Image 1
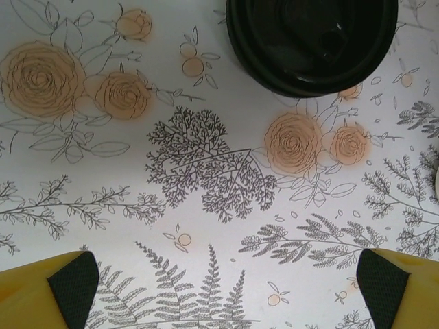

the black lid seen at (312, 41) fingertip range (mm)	128
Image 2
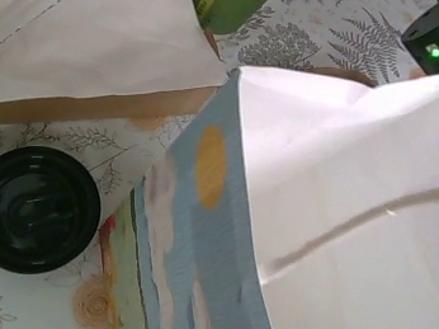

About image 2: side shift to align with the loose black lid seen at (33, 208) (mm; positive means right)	-134
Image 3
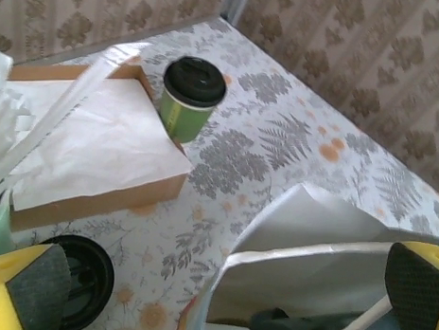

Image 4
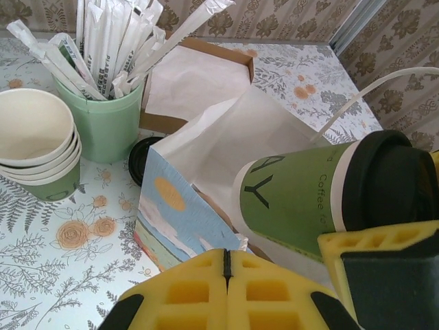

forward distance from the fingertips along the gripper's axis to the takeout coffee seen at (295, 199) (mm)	63
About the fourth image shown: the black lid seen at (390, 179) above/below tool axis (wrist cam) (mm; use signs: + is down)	-10
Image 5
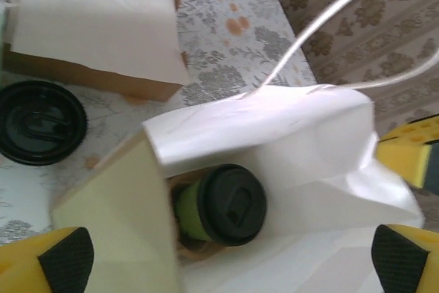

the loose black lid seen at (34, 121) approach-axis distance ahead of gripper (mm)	213
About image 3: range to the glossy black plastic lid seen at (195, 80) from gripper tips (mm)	403
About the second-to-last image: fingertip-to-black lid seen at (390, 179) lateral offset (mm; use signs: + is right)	+80
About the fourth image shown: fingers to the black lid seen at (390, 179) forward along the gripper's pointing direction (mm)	44
